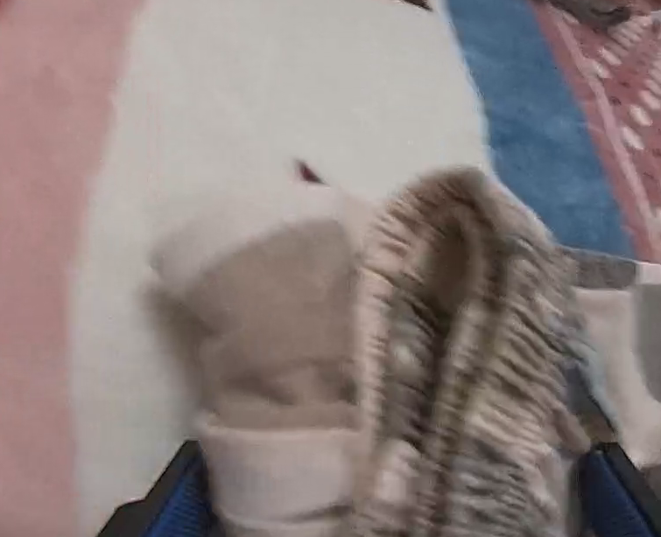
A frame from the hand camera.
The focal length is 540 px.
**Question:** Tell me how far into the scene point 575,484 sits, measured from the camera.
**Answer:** Roughly 3.6 inches

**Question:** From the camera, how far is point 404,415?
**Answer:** Roughly 3.4 inches

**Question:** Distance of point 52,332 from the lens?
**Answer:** Roughly 4.1 inches

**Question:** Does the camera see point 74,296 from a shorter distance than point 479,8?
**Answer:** Yes

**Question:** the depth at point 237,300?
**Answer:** Roughly 3.8 inches

